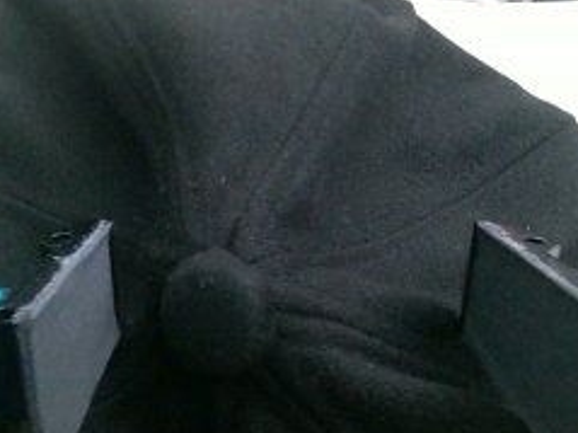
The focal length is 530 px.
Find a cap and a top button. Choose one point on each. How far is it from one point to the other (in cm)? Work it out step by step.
Cap: pixel (235, 122), depth ~ 10.3 cm
Top button: pixel (211, 306), depth ~ 8.1 cm
Gap across the image ~ 3.3 cm
Depth gap = 10.3 - 8.1 = 2.2 cm
Distance = sqrt(gap across the image**2 + depth gap**2) = sqrt(3.3**2 + 2.2**2) = 4.0 cm
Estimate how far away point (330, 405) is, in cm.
8.2
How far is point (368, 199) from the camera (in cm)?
11.3
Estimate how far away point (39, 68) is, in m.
0.127
